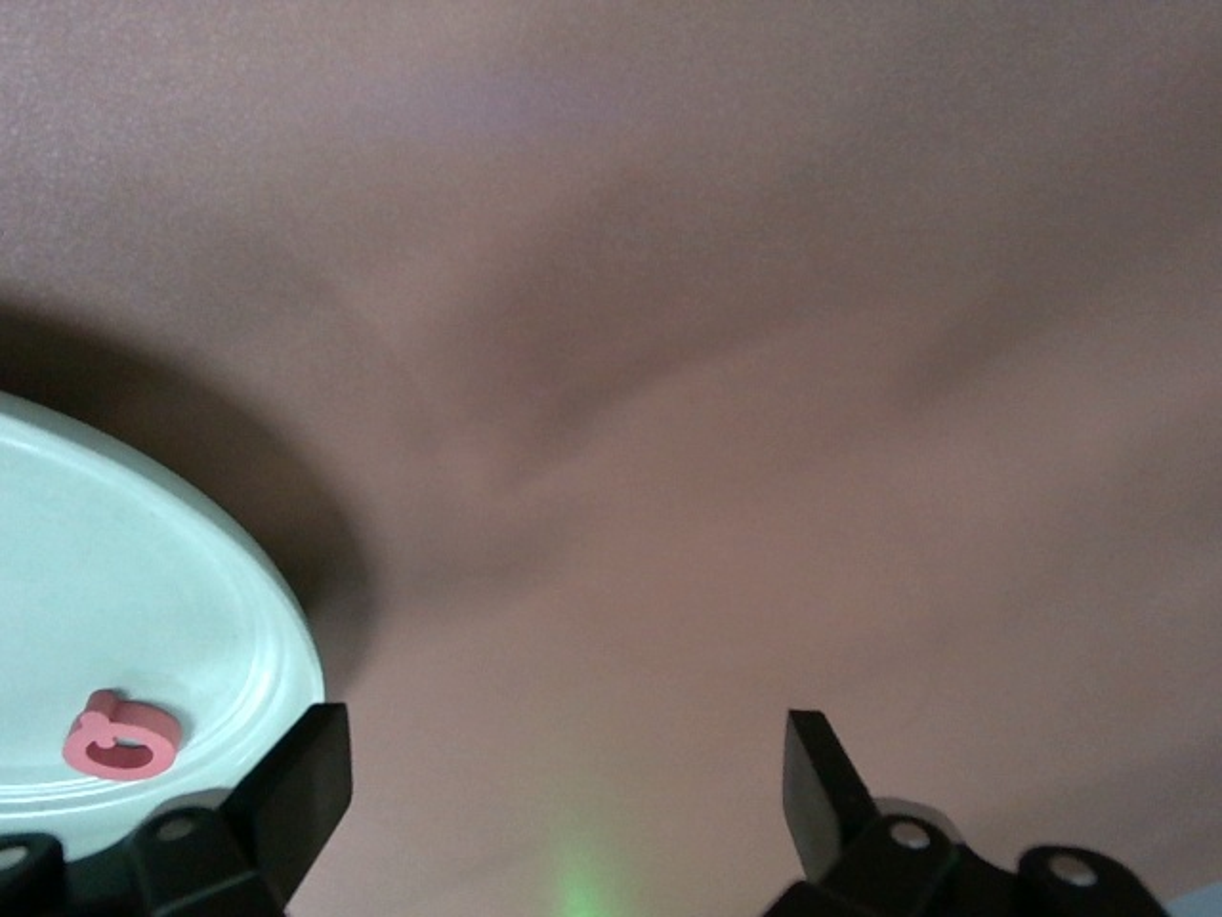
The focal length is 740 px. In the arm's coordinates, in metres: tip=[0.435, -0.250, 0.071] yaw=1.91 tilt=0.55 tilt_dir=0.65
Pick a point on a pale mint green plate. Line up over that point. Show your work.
Pale mint green plate: pixel (138, 591)
Going straight down, the gripper lands at: (533, 522)
Offset right in the image ≈ -0.114 m
Offset up in the image ≈ -0.002 m
Image right, in the arm's axes = (cos(yaw), sin(yaw)) = (cos(1.91), sin(1.91)) = (-0.333, 0.943)
Image up, in the arm's axes = (-sin(yaw), cos(yaw)) = (-0.943, -0.333)
Move = offset right × image right + offset up × image up = -0.114 × (-0.333, 0.943) + (-0.002) × (-0.943, -0.333) = (0.040, -0.107) m
Target = tip + move = (0.435, -0.250) + (0.040, -0.107) = (0.475, -0.357) m
Distance to move = √(0.040² + (-0.107)²) = 0.114 m
Lined up to begin with (within 0.02 m)? 0.114 ≥ 0.02, so no
